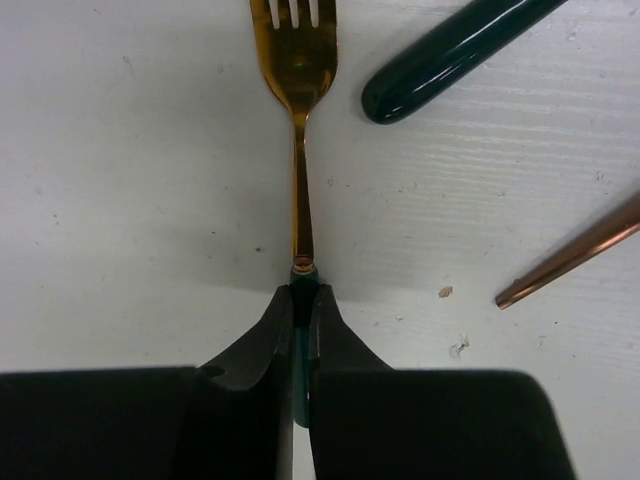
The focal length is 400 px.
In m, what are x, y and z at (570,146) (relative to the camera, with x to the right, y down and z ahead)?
(0.074, -0.029, 0.116)

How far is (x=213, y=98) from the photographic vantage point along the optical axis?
0.403 ft

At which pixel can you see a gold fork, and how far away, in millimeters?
(297, 60), 111 millimeters

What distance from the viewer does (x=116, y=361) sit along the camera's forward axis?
184mm

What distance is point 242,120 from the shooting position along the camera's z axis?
0.410ft

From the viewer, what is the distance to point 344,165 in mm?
127

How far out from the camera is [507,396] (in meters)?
0.032

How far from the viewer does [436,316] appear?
0.491 ft

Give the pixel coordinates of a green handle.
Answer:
[450, 55]

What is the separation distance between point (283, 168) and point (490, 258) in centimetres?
7.7

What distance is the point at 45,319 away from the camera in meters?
0.177

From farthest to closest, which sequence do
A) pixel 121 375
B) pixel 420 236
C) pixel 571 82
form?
1. pixel 420 236
2. pixel 571 82
3. pixel 121 375

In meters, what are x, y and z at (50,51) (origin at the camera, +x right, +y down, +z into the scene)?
(-0.085, -0.060, 0.123)

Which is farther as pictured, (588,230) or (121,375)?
(588,230)

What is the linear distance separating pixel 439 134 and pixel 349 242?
46 mm

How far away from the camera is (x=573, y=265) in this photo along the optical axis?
0.428 feet

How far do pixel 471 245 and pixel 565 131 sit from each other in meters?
0.044

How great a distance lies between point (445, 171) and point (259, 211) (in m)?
0.063

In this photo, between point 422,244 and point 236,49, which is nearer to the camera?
point 236,49
